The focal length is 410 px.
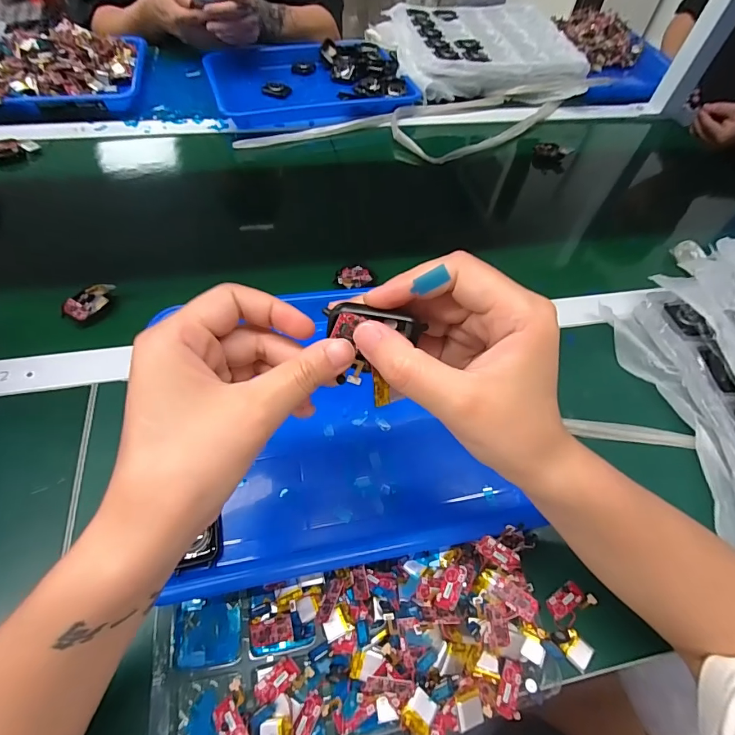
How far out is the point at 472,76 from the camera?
2.254 feet

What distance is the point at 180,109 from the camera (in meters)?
0.662

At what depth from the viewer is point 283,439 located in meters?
0.340

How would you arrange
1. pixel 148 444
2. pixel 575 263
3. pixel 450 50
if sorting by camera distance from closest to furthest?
pixel 148 444
pixel 450 50
pixel 575 263

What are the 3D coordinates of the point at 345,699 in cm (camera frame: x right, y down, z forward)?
(-1.4, 21.7, 26.8)

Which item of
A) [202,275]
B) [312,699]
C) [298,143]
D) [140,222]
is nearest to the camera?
[312,699]

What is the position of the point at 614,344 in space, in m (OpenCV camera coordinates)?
(0.257, -0.024, 0.427)

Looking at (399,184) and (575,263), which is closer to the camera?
(575,263)

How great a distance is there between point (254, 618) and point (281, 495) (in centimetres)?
8.5

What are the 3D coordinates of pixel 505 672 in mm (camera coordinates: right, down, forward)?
(91, 202, 272)

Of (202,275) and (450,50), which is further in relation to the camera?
(202,275)

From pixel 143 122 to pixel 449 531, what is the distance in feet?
2.352

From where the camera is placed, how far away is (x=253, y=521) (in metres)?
0.316

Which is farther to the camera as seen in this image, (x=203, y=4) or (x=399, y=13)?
(x=399, y=13)

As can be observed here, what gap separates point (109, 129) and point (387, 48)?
1.631 feet

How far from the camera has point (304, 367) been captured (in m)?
0.175

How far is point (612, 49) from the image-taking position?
80.4 cm

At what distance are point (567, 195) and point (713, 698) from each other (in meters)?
1.657

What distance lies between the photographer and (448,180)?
1.876 meters

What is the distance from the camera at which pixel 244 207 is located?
1110 mm

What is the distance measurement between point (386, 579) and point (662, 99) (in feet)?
2.878

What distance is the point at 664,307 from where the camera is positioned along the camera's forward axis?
1.434 feet

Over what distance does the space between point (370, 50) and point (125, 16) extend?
1.489 ft
